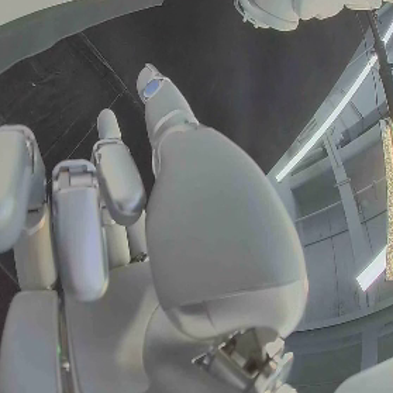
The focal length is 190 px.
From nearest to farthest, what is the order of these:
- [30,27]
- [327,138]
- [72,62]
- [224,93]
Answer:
[30,27]
[72,62]
[224,93]
[327,138]

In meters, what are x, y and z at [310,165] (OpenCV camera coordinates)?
(1.788, -0.307, 2.714)

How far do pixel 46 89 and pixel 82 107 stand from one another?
0.580 ft

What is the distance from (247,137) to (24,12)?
3.786 feet

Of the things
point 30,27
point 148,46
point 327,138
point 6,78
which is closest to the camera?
point 30,27

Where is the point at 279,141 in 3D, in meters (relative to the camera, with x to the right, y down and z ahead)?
(0.556, -0.267, 1.185)

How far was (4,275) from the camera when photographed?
39.7 centimetres

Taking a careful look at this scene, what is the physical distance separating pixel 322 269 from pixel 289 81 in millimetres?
2370

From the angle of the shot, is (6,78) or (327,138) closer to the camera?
(6,78)

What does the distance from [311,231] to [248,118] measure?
2.341 metres

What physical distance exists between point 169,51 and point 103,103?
1.292 feet

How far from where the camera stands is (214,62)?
87.8 centimetres

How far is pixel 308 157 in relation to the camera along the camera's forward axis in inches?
105.98

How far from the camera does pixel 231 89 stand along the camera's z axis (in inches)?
38.06

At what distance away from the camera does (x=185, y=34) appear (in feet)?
2.565

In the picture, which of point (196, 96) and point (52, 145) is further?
point (196, 96)

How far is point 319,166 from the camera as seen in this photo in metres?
2.701

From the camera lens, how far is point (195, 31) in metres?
0.781

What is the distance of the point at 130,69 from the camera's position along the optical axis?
815 mm

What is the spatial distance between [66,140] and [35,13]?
0.587 m

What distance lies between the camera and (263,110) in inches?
41.55

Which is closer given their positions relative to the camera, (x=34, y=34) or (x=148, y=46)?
(x=34, y=34)

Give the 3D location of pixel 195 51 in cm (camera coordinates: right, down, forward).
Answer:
(1.0, -57.6, 83.4)
